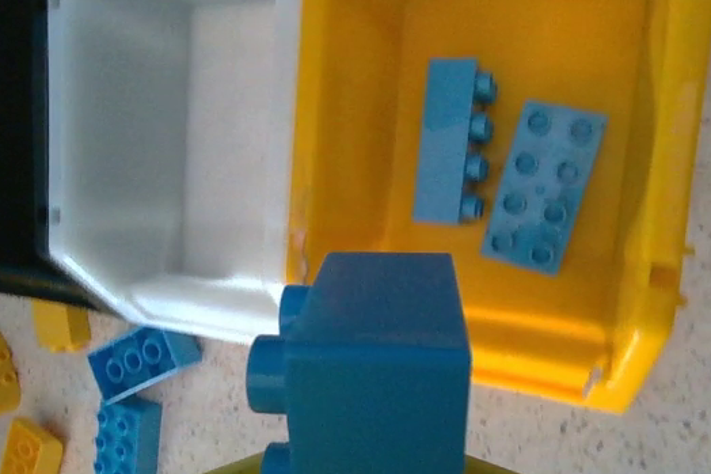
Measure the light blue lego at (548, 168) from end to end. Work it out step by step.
Physical size: about 6.2 cm
Edge pixels: (518, 264), (568, 107)
Size in pixels = sqrt((568 - 518)^2 + (264 - 107)^2) = 165 px
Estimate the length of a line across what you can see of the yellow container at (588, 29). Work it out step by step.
Physical size: about 12.0 cm
Edge pixels: (293, 156), (690, 181)
Size in pixels = sqrt((690 - 293)^2 + (181 - 156)^2) = 398 px
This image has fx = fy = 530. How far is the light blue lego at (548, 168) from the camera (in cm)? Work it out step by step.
Distance = focal length * physical size / size in pixels = 530 * 6.2 / 165 = 19.9 cm
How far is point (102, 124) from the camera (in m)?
0.240
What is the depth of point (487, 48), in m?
0.226
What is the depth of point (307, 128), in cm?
18.0
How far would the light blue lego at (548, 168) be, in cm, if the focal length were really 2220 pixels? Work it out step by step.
Distance = focal length * physical size / size in pixels = 2220 * 6.2 / 165 = 83.4 cm
